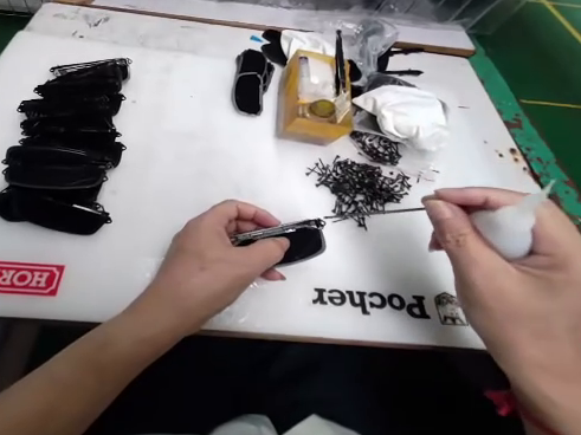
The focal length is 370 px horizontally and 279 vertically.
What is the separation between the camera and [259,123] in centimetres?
37.5

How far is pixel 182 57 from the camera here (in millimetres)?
372

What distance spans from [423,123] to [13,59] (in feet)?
1.453

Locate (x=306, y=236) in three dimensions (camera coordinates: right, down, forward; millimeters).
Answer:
(10, 17, 313)

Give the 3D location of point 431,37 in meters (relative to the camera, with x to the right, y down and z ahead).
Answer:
(0.210, -0.347, 0.526)

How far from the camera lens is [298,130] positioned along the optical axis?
13.63 inches

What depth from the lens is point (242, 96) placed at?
1.225ft

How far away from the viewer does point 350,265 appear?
1.149 ft

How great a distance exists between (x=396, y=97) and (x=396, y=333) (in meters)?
0.276

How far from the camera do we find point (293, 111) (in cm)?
34.4

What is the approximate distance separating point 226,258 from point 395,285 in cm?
16.4

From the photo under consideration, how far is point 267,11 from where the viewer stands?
17.68 inches

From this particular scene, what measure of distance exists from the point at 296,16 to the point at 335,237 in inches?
15.92

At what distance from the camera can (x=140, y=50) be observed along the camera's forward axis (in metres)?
0.357

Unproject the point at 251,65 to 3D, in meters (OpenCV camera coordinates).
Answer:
(-0.040, -0.232, 0.390)

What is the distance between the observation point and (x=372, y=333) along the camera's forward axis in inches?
13.43
